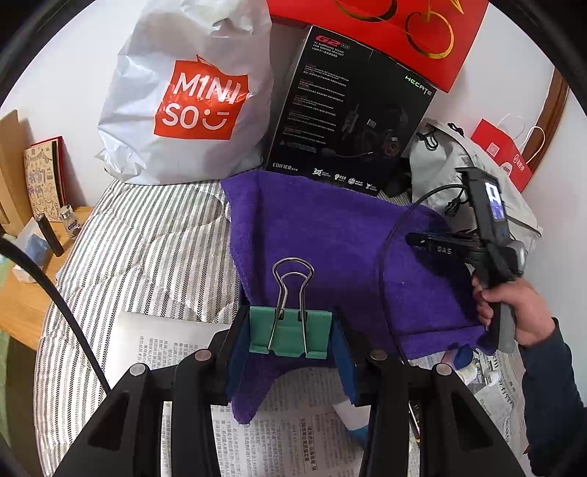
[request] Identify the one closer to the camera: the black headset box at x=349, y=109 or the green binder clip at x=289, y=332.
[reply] The green binder clip, I think.
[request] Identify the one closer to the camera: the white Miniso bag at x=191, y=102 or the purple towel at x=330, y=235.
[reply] The white Miniso bag, I think.
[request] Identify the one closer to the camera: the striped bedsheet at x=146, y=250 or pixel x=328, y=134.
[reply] The striped bedsheet at x=146, y=250, I think.
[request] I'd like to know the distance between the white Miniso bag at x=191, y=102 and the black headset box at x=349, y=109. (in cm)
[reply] Approximately 20.5 cm.
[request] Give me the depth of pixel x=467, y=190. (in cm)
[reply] Its depth is about 18.3 cm.
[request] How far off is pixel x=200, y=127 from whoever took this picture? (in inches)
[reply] The camera is 7.5 in from pixel x=200, y=127.
